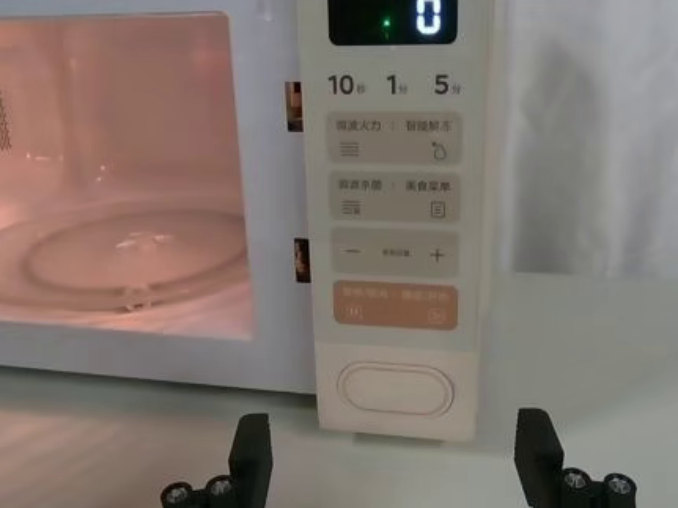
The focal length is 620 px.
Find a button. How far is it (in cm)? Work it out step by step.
Position in the image: (373, 386)
Endpoints: (338, 384), (452, 392)
Size in the image = √((452 - 338)² + (392 - 384)²) = 114 px
Real size ≈ 5.7 cm
Distance = focal length · real size / size in the image = 620 · 5.7 / 114 = 31.0 cm
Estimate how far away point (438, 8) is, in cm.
24.9
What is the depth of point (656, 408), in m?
0.355
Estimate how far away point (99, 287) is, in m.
0.407
